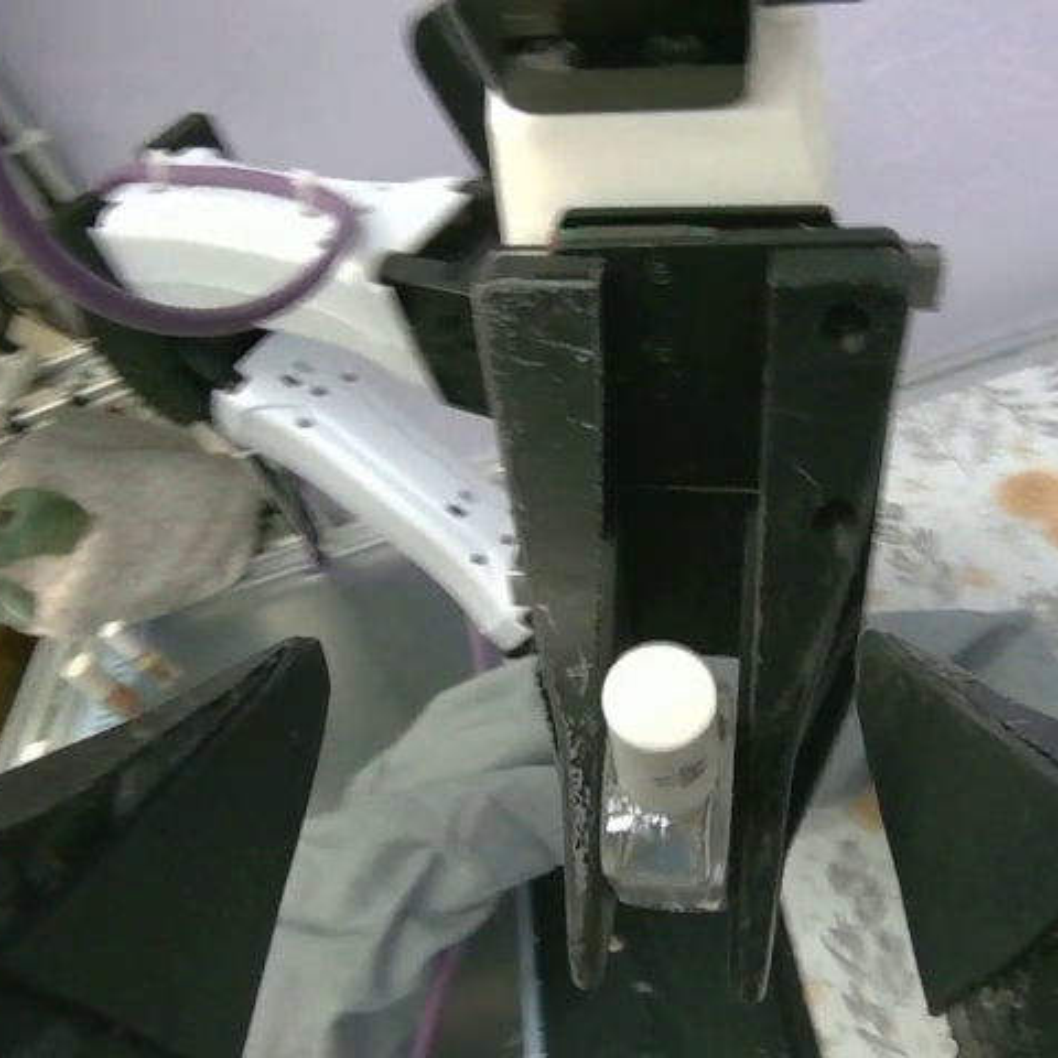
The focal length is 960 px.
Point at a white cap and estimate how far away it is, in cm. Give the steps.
Location: (657, 682)
Edges: (609, 727), (717, 727)
Size in pixels = 717 - 609 = 108 px
Real size ≈ 1.4 cm
Depth = focal length * real size / size in pixels = 960 * 1.4 / 108 = 12.4 cm
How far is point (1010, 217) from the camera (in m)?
0.717
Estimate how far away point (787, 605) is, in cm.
16.1
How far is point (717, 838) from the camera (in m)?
0.153
